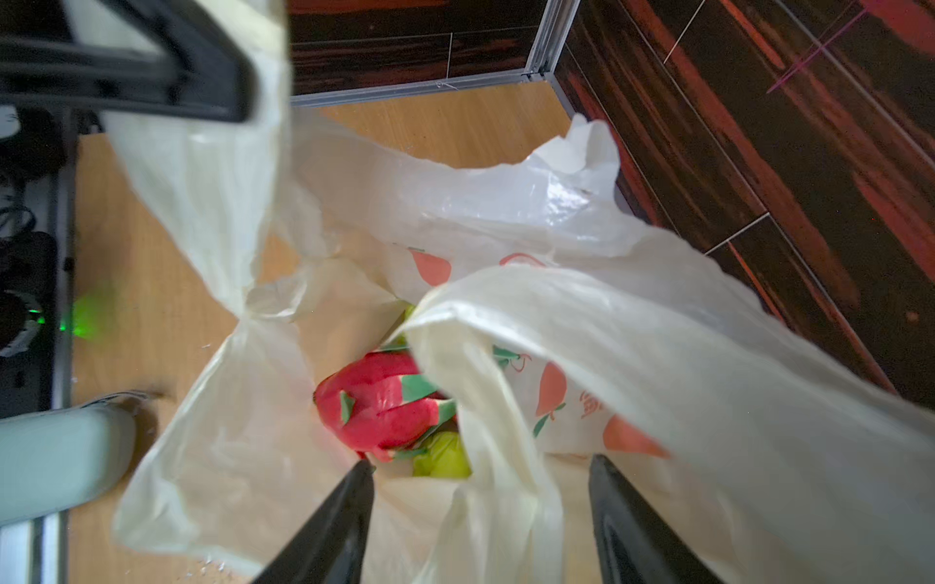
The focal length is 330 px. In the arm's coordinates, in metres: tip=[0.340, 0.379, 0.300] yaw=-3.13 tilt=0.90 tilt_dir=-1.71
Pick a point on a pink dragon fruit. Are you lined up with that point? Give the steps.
Pink dragon fruit: pixel (385, 399)
Spot straight below the gripper: (426, 453)
Error right in the picture ≈ -0.041 m
Error up in the picture ≈ 0.040 m
Picture right, in the arm's axes = (cos(yaw), sin(yaw)) = (cos(-3.13), sin(-3.13)) = (-1.000, -0.012)
Picture up, in the arm's axes = (-sin(yaw), cos(yaw)) = (0.012, -1.000)
Move = error right × picture right + error up × picture up = -0.041 × (-1.000, -0.012) + 0.040 × (0.012, -1.000) = (0.041, -0.040) m
New position = tip + move = (0.340, 0.379) + (0.041, -0.040) = (0.381, 0.339) m
Distance to move = √(0.041² + (-0.040)²) = 0.057 m
Lined up (within 0.02 m)? 0.057 ≥ 0.02, so no
